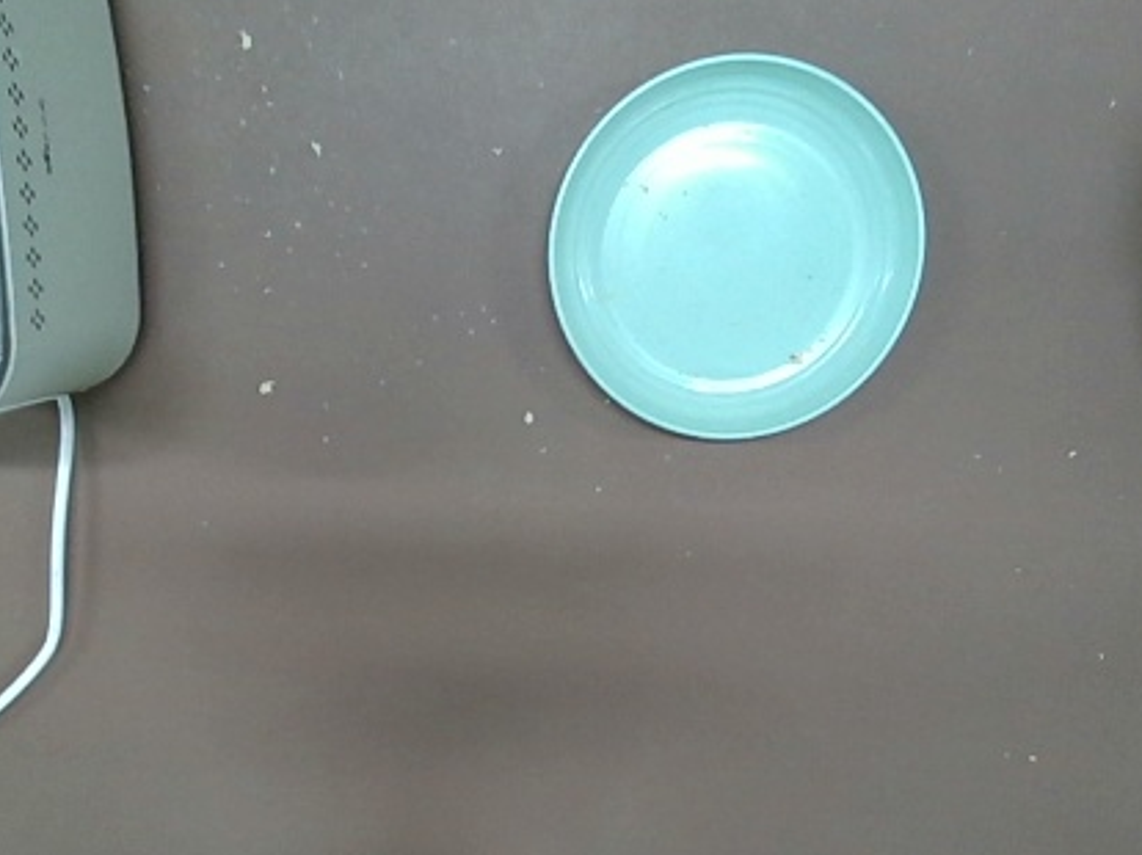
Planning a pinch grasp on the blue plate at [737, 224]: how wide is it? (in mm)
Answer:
roughly 197 mm
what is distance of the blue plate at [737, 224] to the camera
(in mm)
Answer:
roughly 577 mm
